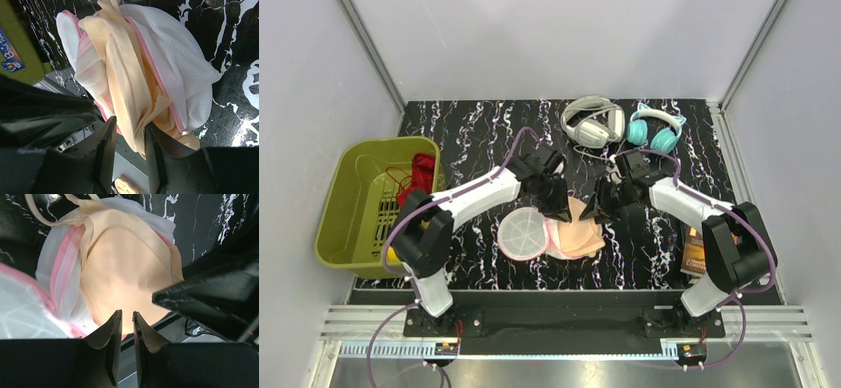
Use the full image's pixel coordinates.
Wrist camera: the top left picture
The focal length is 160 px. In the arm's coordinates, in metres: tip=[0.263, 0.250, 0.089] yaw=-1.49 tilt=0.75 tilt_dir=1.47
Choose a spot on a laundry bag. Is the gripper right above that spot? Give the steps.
Laundry bag: pixel (178, 52)
Where the gripper would land: (129, 119)
Offset right in the picture ≈ 0.018 m
Offset up in the picture ≈ 0.060 m
Picture right, in the arm's axes = (cos(yaw), sin(yaw)) = (cos(-1.49), sin(-1.49)) = (0.081, -0.997)
Picture up, in the arm's axes = (-sin(yaw), cos(yaw)) = (0.997, 0.081)
Move = offset right × picture right + offset up × picture up = 0.018 × (0.081, -0.997) + 0.060 × (0.997, 0.081) = (0.061, -0.013) m
Goal = tip + move = (0.263, 0.250) + (0.061, -0.013) = (0.324, 0.237) m
Distance to move = √(0.061² + (-0.013)²) = 0.062 m
Lined up (within 0.02 m)? 0.062 ≥ 0.02, so no
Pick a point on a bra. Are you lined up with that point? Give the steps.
Bra: pixel (121, 69)
Where the gripper would land: (129, 119)
Offset right in the picture ≈ -0.007 m
Offset up in the picture ≈ 0.052 m
Picture right, in the arm's axes = (cos(yaw), sin(yaw)) = (cos(-1.49), sin(-1.49)) = (0.081, -0.997)
Picture up, in the arm's axes = (-sin(yaw), cos(yaw)) = (0.997, 0.081)
Move = offset right × picture right + offset up × picture up = -0.007 × (0.081, -0.997) + 0.052 × (0.997, 0.081) = (0.051, 0.011) m
Goal = tip + move = (0.263, 0.250) + (0.051, 0.011) = (0.314, 0.261) m
Distance to move = √(0.051² + 0.011²) = 0.052 m
Lined up (within 0.02 m)? 0.052 ≥ 0.02, so no
